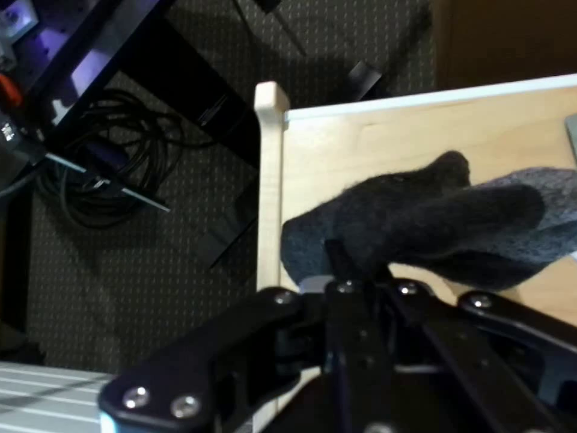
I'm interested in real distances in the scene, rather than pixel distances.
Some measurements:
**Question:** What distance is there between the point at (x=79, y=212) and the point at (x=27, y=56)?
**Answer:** 175 millimeters

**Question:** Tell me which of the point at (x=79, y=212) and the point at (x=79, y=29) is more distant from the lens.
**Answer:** the point at (x=79, y=212)

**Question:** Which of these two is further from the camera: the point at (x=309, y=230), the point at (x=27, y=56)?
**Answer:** the point at (x=27, y=56)

